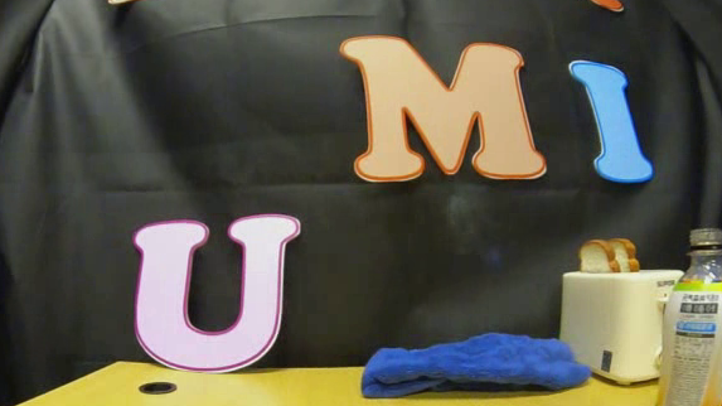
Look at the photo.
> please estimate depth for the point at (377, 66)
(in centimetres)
The camera is 72.2 cm from the point at (377, 66).
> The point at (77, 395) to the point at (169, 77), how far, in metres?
I'd say 0.667 m.
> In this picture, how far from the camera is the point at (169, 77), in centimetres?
Roughly 70.8 cm.
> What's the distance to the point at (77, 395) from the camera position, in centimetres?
It's about 36.8 cm away.
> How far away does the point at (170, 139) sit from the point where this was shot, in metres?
Around 0.682 m.
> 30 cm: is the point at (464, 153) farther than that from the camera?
yes
